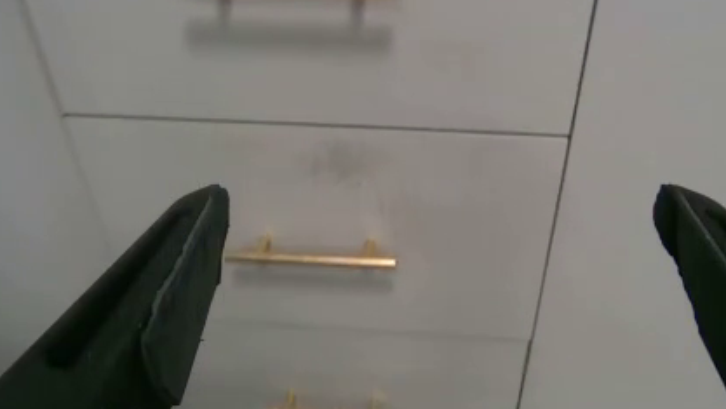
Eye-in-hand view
### depth from camera for the drawer fronts near [319, 214]
Use meters. Roughly is fine. Digits only.
0.52

### Please compare the point at [72, 86] and the point at [274, 301] and say which is nearer to the camera.
point at [72, 86]

### So how far away from us is the point at [678, 134] in this picture, in meters? Roughly is fine. Digits only.
0.43

### At what distance from the camera does the point at [369, 235] appear, in meters? Roughly is fine. Digits only.
0.52

